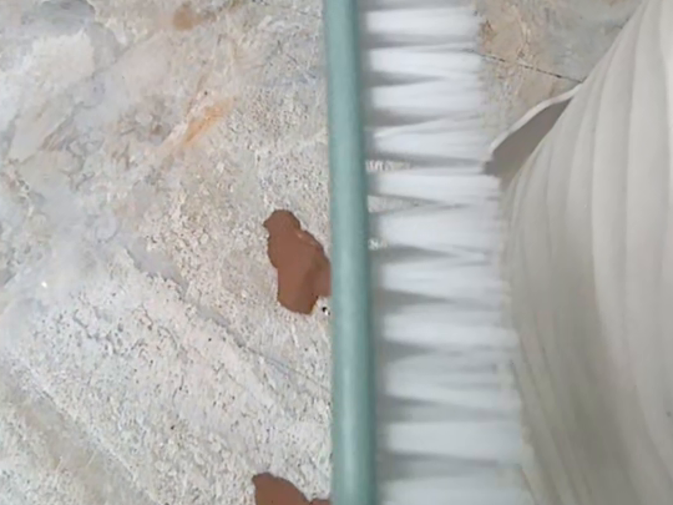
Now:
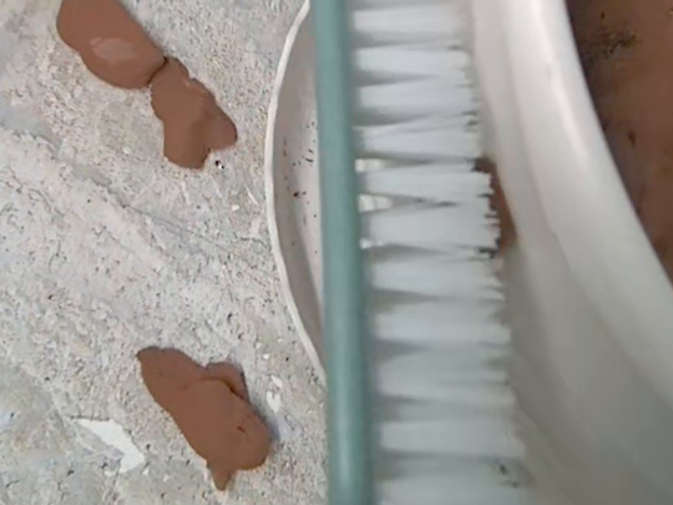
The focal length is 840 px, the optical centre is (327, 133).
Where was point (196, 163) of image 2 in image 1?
[305, 309]
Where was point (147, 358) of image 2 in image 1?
[260, 484]
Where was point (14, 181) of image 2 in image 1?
[146, 318]
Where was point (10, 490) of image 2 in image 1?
out of view
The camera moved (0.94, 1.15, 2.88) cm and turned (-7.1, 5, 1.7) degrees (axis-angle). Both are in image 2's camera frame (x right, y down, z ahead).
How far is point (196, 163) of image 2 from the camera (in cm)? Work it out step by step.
Same point in image 1: (305, 309)
Lens distortion: small, but non-square pixels can throw off triangulation
Depth: about 25.2 cm
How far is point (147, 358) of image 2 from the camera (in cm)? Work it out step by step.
Same point in image 1: (260, 484)
Lens distortion: small, but non-square pixels can throw off triangulation
Depth: about 24.2 cm
